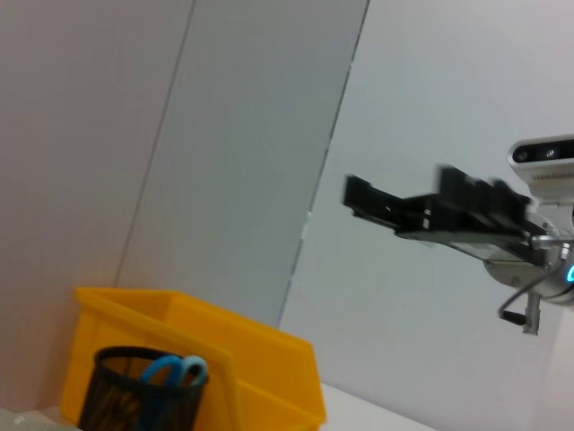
Quick one: depth of the spot at (x=495, y=52) in meters? Use a full sentence.
Along the camera's viewing axis, the spot at (x=495, y=52) is 0.816 meters out.
What's the camera depth reading for the spot at (x=169, y=46) in meters? Use a full sentence.
The camera sees the spot at (x=169, y=46) at a depth of 0.550 meters.
What is the true 3D distance from the spot at (x=169, y=46) to the spot at (x=203, y=349) in meters? Use a full sentence.
The real-world distance between the spot at (x=169, y=46) and the spot at (x=203, y=349) is approximately 0.306 meters.
From where the camera stands, is the spot at (x=141, y=286) or the spot at (x=399, y=319) closer? Use a full sentence.
From the camera's viewpoint, the closer of the spot at (x=141, y=286) and the spot at (x=399, y=319) is the spot at (x=141, y=286).
